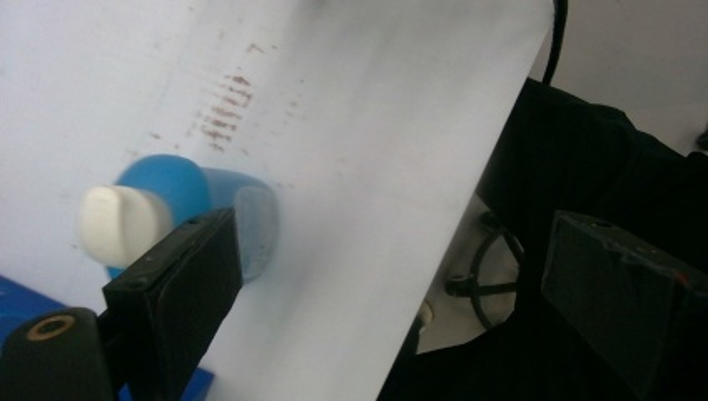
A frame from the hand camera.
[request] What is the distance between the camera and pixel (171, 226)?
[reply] 154 millimetres
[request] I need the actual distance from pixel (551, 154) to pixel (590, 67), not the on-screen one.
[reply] 807 millimetres
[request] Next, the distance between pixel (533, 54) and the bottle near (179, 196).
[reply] 330 millimetres
